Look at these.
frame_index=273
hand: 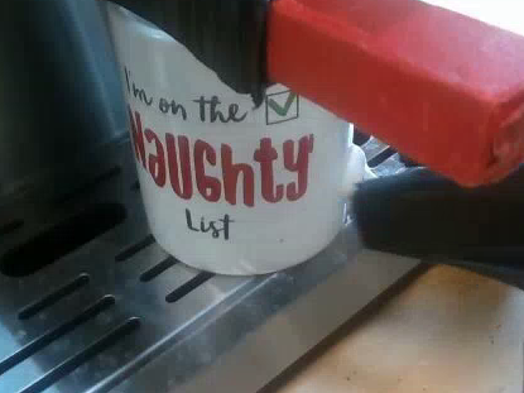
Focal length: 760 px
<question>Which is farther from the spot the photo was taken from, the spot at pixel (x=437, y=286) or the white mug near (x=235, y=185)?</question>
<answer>the spot at pixel (x=437, y=286)</answer>
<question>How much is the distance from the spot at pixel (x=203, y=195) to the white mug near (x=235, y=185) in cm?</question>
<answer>1.2 cm</answer>
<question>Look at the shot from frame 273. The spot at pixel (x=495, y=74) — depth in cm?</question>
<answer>11.2 cm</answer>
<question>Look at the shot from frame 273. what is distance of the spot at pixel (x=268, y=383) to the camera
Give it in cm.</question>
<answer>28.3 cm</answer>
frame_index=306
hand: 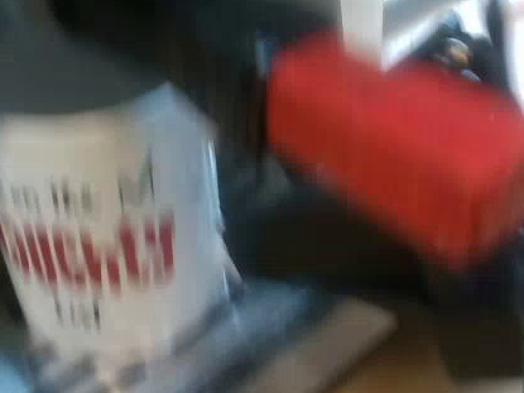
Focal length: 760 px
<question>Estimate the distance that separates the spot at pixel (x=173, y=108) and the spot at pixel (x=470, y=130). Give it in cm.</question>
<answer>11.6 cm</answer>
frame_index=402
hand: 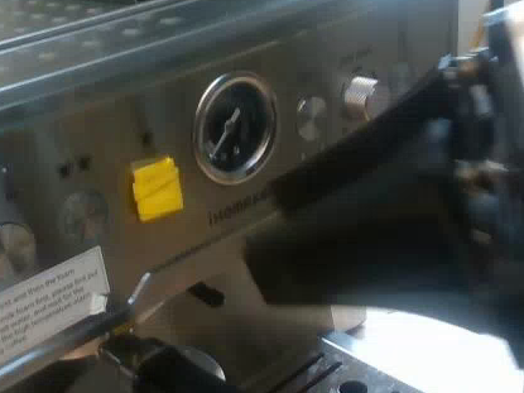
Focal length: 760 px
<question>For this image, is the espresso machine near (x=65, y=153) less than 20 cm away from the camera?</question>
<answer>no</answer>
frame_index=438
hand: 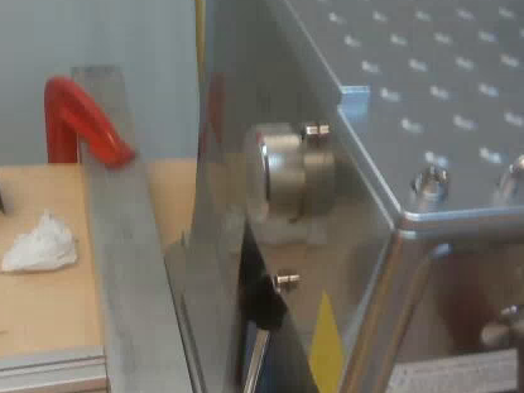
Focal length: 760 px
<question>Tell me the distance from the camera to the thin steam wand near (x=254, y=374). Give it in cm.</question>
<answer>40.1 cm</answer>
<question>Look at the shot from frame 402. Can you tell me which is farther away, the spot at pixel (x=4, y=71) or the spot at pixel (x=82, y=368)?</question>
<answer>the spot at pixel (x=82, y=368)</answer>
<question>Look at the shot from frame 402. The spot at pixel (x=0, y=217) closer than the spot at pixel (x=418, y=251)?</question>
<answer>no</answer>
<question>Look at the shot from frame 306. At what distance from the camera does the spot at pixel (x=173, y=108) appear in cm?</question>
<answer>22.3 cm</answer>
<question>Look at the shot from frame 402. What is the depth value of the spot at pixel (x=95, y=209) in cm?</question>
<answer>26.3 cm</answer>
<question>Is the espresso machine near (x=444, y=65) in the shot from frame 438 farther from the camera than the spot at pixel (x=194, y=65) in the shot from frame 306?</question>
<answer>yes</answer>
